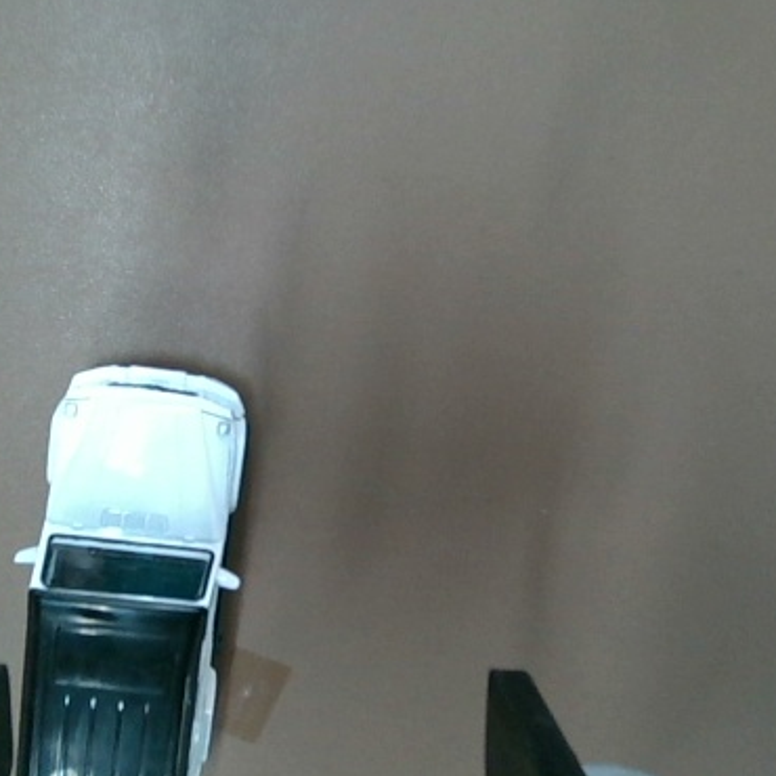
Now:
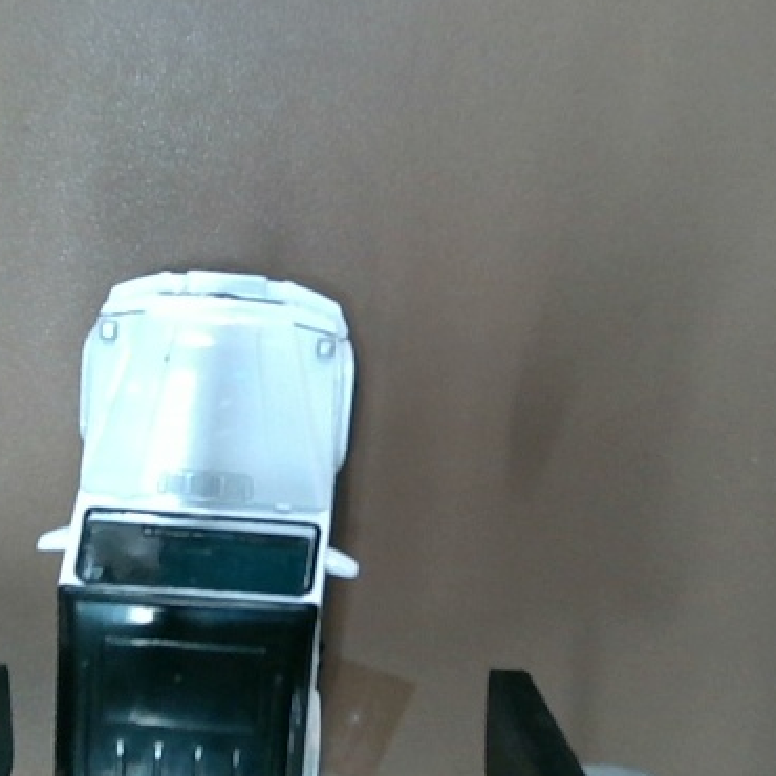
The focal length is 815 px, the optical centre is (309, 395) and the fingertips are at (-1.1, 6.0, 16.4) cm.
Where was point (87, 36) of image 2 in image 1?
[63, 187]
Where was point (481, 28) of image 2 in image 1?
[352, 195]
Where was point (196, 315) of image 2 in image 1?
[133, 402]
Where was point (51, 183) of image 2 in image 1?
[32, 290]
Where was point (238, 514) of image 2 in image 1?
[157, 542]
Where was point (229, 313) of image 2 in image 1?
[156, 402]
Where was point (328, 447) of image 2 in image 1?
[223, 498]
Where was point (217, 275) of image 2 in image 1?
[150, 370]
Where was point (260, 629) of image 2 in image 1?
[167, 623]
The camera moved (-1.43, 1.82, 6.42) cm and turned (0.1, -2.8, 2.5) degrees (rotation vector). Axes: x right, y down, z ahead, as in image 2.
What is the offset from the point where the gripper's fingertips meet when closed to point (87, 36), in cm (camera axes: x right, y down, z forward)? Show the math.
In image 1: (63, 187)
Lens distortion: small
With the camera's turn undone = (63, 187) rotated by (-0.1, 2.8, -2.5) degrees = (97, 201)
Disparity in y = 201 - 36 = 165 px
Pixels from centre = 201 - 395 = -194 px
Depth = (focal length × move down - pixels from centre × move ahead) / disparity = (815 × 1.82 - (-194) × 6.42) / 165 = (1483.3 - (-1245.48)) / 165 = 2728.78 / 165 = 16.5 cm
Right of the camera = (x - centre x) × depth / focal length = (87 - 309) × 16.5 / 815 = -4.5 cm
Down from the camera = (y - centre y) × depth / focal length = (36 - 395) × 16.5 / 815 = -7.3 cm
Offset = (right, down, depth) - fingertips = (-4.5, -7.3, 16.5) - (-1.1, 6.0, 16.4) = (-3.4, -13.3, 0.1) cm
If I closed now, would that point be between the fingertips? no
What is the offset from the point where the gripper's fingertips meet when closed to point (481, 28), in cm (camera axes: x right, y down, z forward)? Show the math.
In image 1: (352, 195)
Lens distortion: small
With the camera's turn undone = (352, 195) rotated by (-0.1, 2.8, -2.5) degrees = (383, 193)
Disparity in y = 193 - 28 = 165 px
Pixels from centre = 193 - 395 = -202 px
Depth = (focal length × move down - pixels from centre × move ahead) / disparity = (815 × 1.82 - (-202) × 6.42) / 165 = (1483.3 - (-1296.84)) / 165 = 2780.14 / 165 = 16.8 cm
Right of the camera = (x - centre x) × depth / focal length = (481 - 309) × 16.8 / 815 = 3.5 cm
Down from the camera = (y - centre y) × depth / focal length = (28 - 395) × 16.8 / 815 = -7.6 cm
Offset = (right, down, depth) - fingertips = (3.5, -7.6, 16.8) - (-1.1, 6.0, 16.4) = (4.6, -13.6, 0.4) cm
If I closed now, would that point be between the fingertips? no
